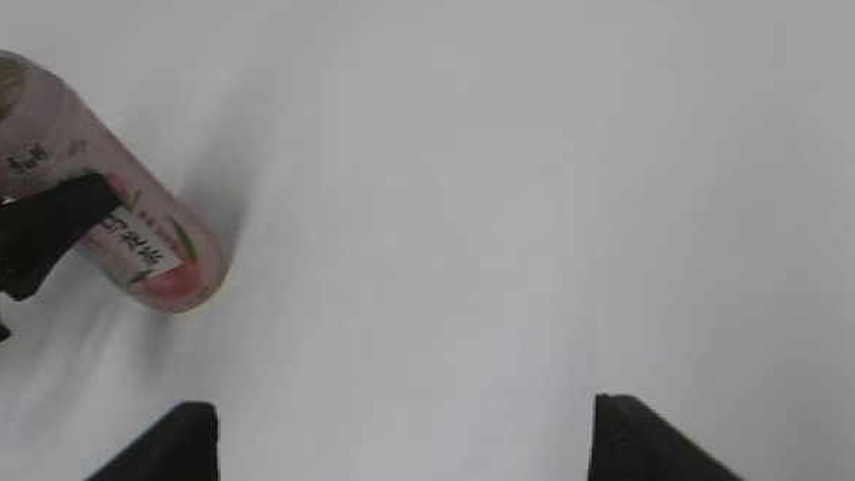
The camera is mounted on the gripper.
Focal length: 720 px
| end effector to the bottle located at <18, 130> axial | 225 mm |
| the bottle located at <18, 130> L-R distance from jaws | 164 mm left |
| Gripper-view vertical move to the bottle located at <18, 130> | up |
